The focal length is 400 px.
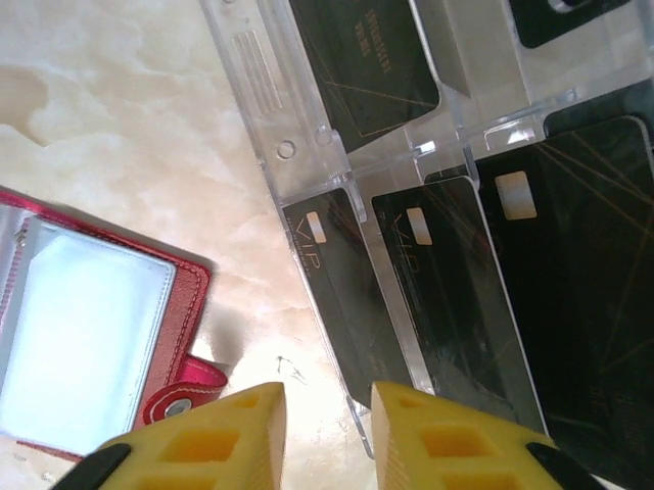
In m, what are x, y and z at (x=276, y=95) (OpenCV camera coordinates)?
(-0.020, -0.060, 0.157)

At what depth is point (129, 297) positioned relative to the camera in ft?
0.56

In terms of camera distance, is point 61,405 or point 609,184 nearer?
point 609,184

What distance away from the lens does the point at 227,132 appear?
15.9 cm

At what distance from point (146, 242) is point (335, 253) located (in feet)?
0.27

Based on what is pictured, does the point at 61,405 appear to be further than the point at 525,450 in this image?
Yes

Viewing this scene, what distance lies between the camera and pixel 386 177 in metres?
0.12

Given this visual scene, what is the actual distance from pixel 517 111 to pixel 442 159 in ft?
0.07

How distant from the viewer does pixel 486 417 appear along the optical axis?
72 millimetres

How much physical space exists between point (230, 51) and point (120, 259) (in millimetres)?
95

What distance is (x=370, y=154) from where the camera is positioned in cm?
12.2

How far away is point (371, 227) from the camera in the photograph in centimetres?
12.6

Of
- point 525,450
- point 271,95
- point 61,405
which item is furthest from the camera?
point 61,405

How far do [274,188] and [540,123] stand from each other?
102 millimetres

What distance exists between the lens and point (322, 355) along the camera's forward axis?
0.566ft

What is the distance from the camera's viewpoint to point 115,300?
0.17 meters

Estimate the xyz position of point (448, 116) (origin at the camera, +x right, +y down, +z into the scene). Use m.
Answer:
(0.029, -0.032, 0.097)

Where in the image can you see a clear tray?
(308, 134)
